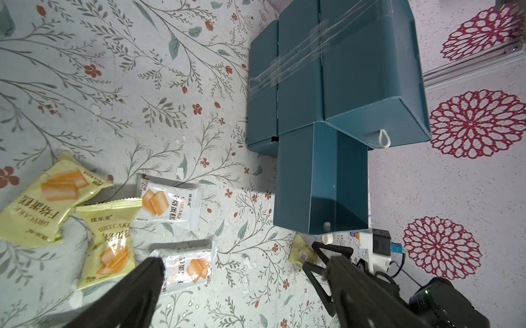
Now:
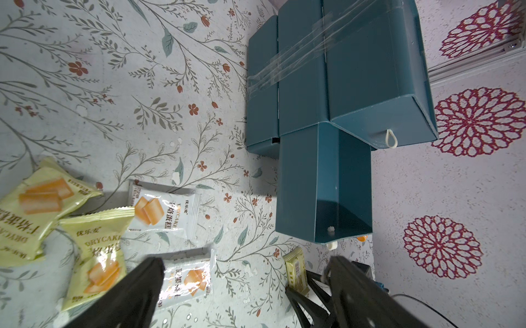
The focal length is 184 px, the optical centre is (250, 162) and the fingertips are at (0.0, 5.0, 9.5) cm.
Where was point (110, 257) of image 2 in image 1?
[120, 242]
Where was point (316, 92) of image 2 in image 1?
[313, 93]
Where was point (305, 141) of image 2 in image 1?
[302, 140]
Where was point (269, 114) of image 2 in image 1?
[269, 114]
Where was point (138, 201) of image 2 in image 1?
[145, 193]
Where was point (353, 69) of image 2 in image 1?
[347, 72]
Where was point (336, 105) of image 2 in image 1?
[330, 106]
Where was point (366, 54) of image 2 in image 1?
[358, 59]
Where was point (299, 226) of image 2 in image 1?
[294, 220]
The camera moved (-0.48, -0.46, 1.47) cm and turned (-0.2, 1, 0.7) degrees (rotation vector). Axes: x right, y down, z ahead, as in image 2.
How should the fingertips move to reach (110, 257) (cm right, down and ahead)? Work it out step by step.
Match in image 1: (120, 242)
Lens distortion: small
With the camera's turn undone = (120, 242) rotated by (0.2, -1, -0.7) degrees = (116, 244)
Shift in y = 244 - 257 = -13 px
Pixels from centre = 244 - 162 = 82 px
Depth = (focal length × move down - pixels from centre × move ahead) / shift = (184 × (-0.46) - 82 × 1.47) / (-13) = (-84.64 - 120.54) / (-13) = -205.18 / (-13) = 15.8 cm
Right of the camera ≈ -12.0 cm
Down from the camera ≈ 7.6 cm
From the fingertips = (right, down, depth) - fingertips = (-12.0, 7.6, 15.8) - (0.0, 5.0, 9.5) = (-12.0, 2.6, 6.3) cm
Between the fingers? no
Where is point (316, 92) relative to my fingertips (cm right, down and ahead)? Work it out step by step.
Match in image 1: (313, 93)
Lens distortion: small
With the camera's turn undone = (313, 93) rotated by (0.2, -1, -0.7) degrees = (309, 92)
Shift in x = 309 - 316 = -7 px, too small to triangulate
Depth ≈ 22.0 cm
Right of the camera ≈ 8.0 cm
Down from the camera ≈ -7.9 cm
From the fingertips = (right, down, depth) - fingertips = (8.0, -7.9, 22.0) - (0.0, 5.0, 9.5) = (8.0, -12.9, 12.5) cm
Between the fingers? no
